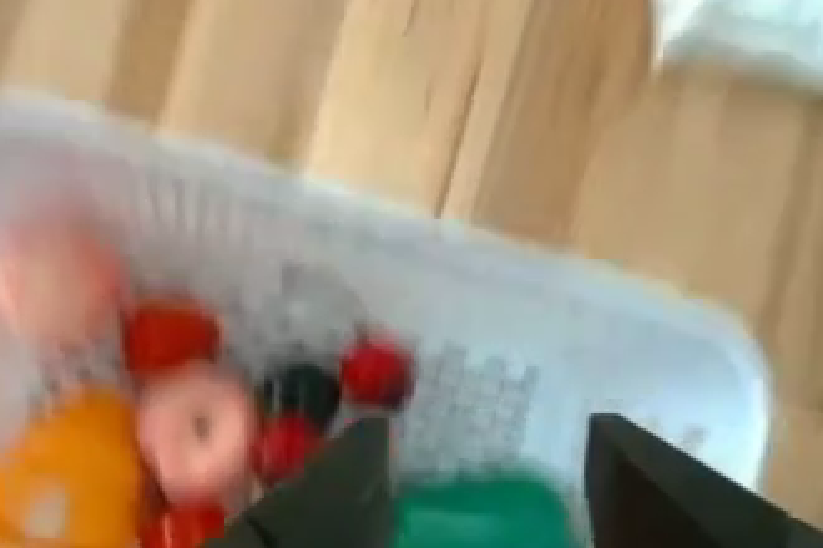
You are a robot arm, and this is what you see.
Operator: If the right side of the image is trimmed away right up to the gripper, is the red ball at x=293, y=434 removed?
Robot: no
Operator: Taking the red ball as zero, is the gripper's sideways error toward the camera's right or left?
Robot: right
